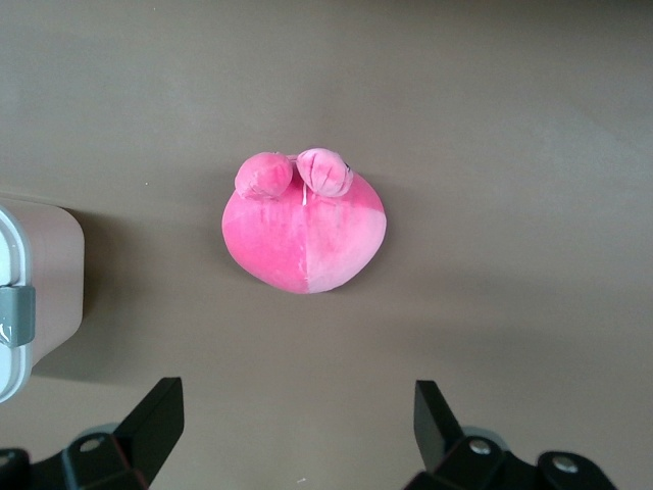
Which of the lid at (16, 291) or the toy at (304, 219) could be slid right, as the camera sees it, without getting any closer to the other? The toy.
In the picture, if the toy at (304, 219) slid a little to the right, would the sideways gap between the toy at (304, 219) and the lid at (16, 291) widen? Yes.
